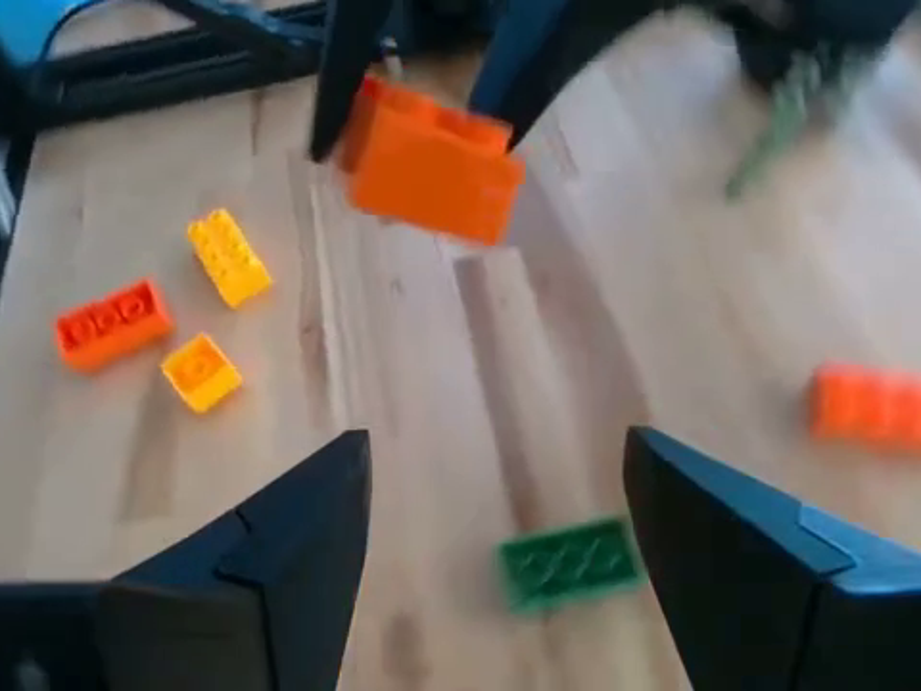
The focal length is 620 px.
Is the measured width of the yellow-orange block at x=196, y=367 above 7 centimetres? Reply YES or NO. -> NO
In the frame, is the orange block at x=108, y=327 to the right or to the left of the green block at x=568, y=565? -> Left
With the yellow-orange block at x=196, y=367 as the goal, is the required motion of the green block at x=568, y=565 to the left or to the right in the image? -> Left
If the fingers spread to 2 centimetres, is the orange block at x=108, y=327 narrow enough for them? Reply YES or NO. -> NO
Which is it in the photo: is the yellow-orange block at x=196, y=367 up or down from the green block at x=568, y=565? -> Up
